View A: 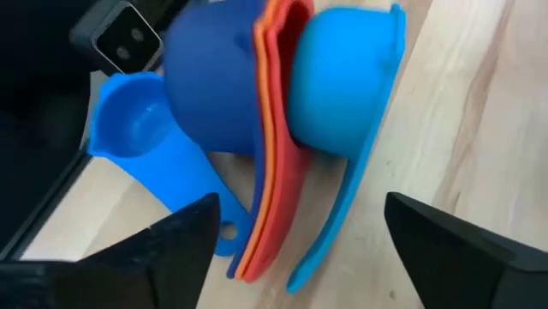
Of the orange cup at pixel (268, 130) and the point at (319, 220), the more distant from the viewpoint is the point at (319, 220).
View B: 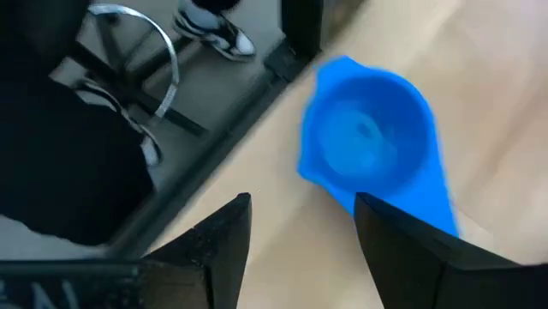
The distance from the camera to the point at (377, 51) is 165 mm.
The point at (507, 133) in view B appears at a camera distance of 154 mm.
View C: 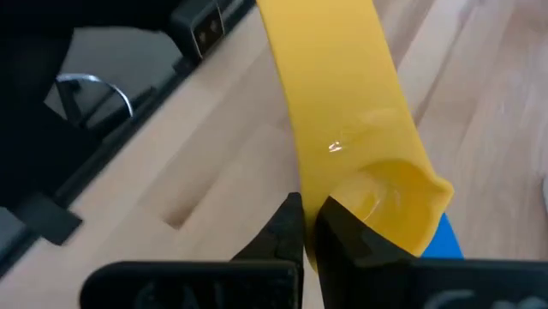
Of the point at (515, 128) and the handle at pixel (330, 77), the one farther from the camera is the point at (515, 128).
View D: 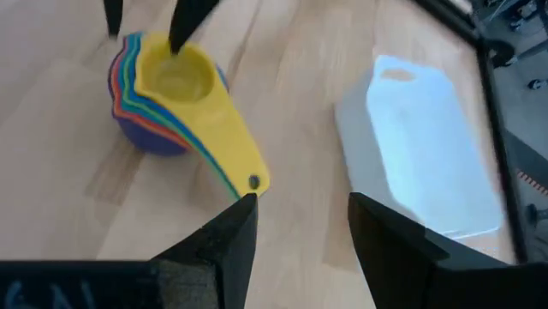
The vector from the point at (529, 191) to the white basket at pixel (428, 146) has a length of 3030 mm.
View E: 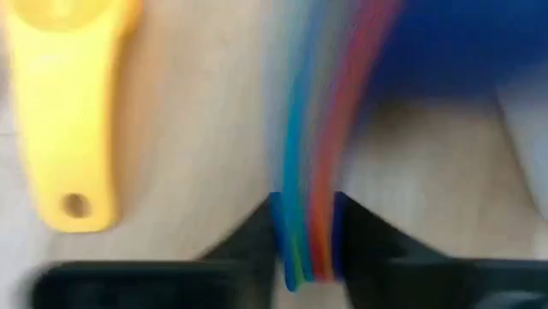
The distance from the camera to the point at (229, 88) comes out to 124 mm.
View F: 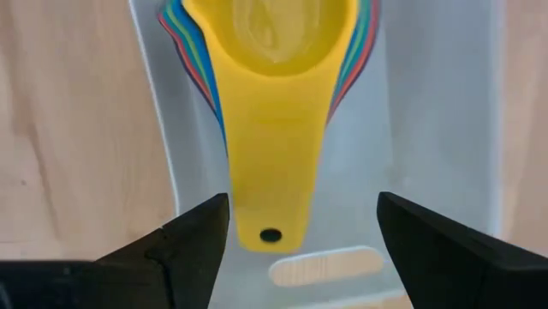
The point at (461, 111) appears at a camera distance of 186 mm.
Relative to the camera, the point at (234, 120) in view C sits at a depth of 280 mm.
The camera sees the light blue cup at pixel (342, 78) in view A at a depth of 111 mm.
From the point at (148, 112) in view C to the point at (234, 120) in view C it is 88 mm.
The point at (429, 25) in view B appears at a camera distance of 166 mm.
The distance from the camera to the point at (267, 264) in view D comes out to 246 mm.
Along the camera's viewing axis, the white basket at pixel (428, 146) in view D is 360 mm out.
